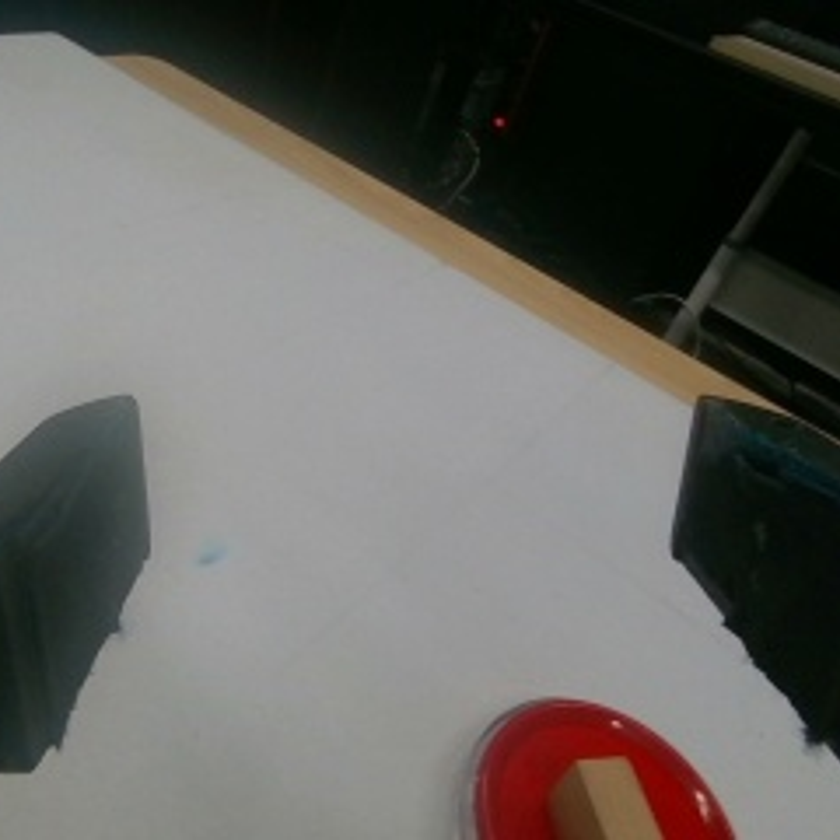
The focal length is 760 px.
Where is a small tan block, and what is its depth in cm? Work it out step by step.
Position in the image: (596, 799)
Edge pixels: (551, 798), (645, 798)
Size in the image = 645 - 551 = 94 px
Real size ≈ 2.4 cm
Depth = focal length × real size / size in the image = 760 × 2.4 / 94 = 19.4 cm
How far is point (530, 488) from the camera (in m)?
0.329
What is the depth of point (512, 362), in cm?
40.4
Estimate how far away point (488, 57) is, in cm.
178.1
